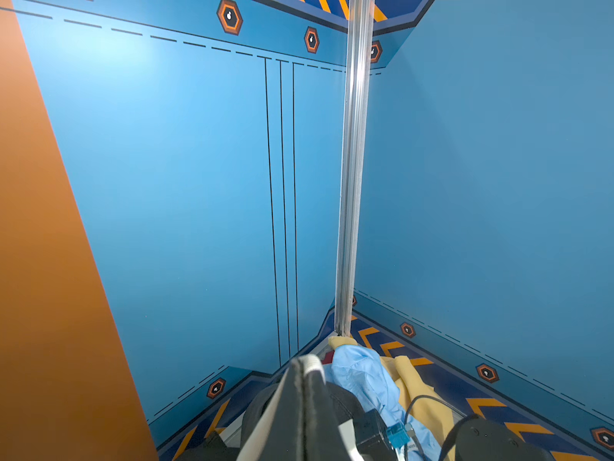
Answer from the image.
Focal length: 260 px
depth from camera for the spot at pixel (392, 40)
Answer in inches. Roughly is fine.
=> 23 inches
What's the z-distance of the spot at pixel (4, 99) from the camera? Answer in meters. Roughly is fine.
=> 0.27 meters
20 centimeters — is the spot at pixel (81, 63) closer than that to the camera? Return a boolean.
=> false
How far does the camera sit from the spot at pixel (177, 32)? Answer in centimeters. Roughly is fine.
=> 36 centimeters
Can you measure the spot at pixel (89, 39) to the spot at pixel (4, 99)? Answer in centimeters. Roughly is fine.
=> 11 centimeters
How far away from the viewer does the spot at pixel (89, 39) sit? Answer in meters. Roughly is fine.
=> 0.30 meters
